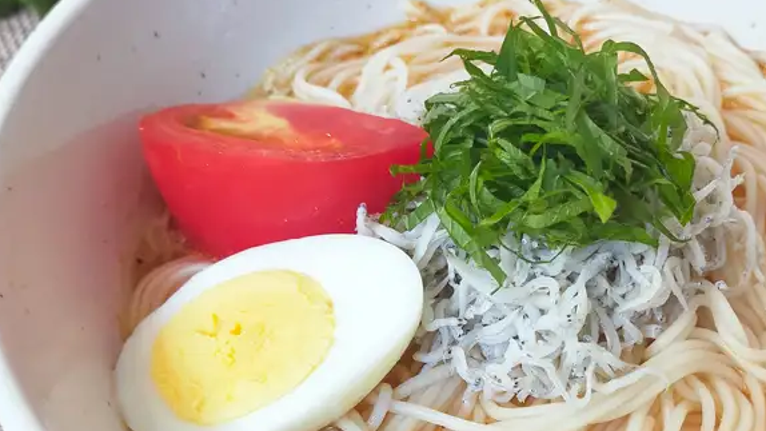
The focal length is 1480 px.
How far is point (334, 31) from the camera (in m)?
0.33
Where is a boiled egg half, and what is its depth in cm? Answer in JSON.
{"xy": [270, 344], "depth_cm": 25.2}
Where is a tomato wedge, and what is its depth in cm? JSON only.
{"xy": [271, 170], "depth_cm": 26.5}
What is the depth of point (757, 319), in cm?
27.6
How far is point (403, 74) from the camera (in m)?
0.31
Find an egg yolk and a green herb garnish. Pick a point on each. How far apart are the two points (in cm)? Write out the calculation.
Egg yolk: pixel (242, 346), depth ≈ 25.1 cm
Green herb garnish: pixel (551, 146), depth ≈ 25.2 cm
Difference in the image plane ≈ 6.3 cm
Depth difference = 25.2 - 25.1 = 0.1 cm
Total distance = √(difference in the image plane² + depth difference²) = √(6.3² + 0.1²) = 6.3 cm
